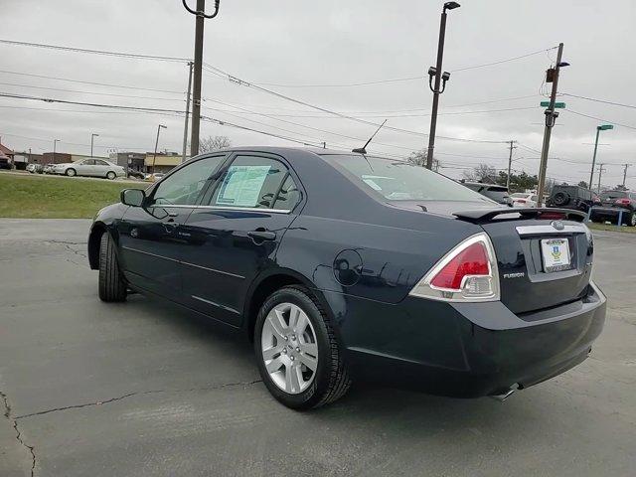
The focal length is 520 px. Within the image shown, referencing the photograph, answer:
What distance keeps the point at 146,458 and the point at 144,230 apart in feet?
7.51

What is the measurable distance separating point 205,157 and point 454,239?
244 cm

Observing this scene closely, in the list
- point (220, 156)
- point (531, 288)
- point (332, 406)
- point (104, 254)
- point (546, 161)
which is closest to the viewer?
point (531, 288)

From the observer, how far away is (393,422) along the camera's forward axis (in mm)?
2986

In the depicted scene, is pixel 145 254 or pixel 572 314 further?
pixel 145 254

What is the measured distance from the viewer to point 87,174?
38375 millimetres

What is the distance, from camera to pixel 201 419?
2910 mm

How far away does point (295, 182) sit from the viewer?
3.33m

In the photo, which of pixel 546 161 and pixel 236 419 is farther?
pixel 546 161

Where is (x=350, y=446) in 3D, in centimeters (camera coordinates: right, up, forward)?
(17, -107, 270)

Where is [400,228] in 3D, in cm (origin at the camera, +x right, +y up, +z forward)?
(42, 5, 264)

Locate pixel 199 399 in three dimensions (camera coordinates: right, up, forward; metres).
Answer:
(-0.71, -0.97, 3.15)

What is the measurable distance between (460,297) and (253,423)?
135 centimetres

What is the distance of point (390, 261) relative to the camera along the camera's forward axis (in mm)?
2576

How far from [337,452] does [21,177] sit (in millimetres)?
21755

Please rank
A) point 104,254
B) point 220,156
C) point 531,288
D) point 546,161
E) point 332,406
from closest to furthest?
point 531,288
point 332,406
point 220,156
point 104,254
point 546,161

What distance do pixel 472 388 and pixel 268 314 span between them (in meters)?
1.27

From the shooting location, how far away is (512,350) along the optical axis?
2436 mm

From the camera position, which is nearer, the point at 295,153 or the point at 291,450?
the point at 291,450

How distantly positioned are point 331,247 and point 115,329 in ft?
8.00

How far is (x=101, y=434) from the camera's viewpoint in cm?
269

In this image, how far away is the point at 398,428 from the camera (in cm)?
292

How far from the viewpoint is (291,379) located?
3.04 m
